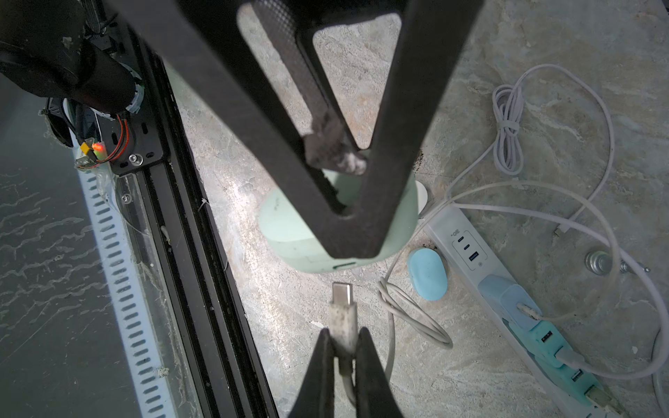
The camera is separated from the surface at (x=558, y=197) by 322 millimeters.
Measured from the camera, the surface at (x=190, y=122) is 331 millimeters away.
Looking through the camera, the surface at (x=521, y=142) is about 327 millimeters away.
